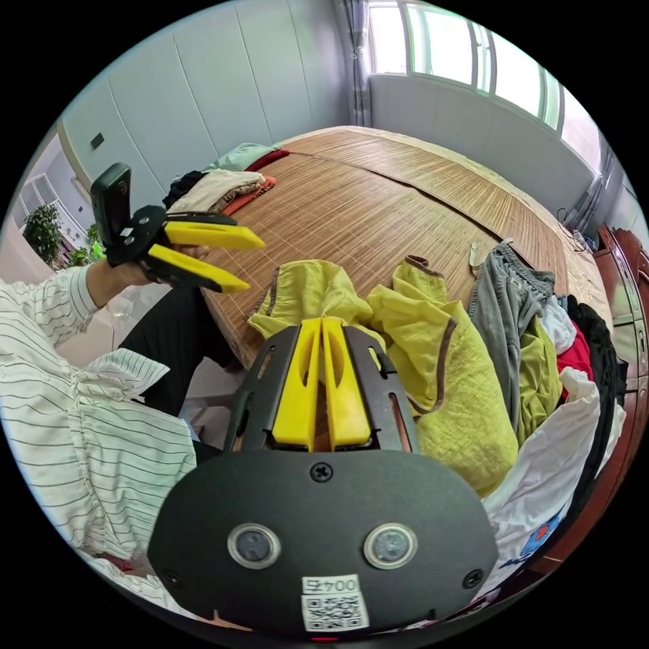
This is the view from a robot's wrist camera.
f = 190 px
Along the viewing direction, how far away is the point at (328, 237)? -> 46.9 cm.
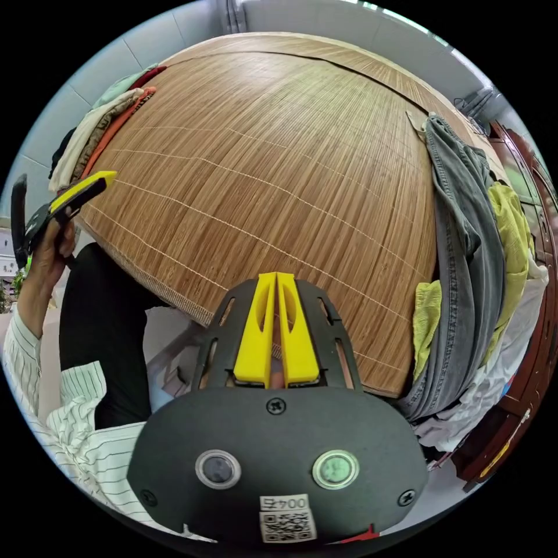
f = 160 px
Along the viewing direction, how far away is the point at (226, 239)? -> 17.3 cm.
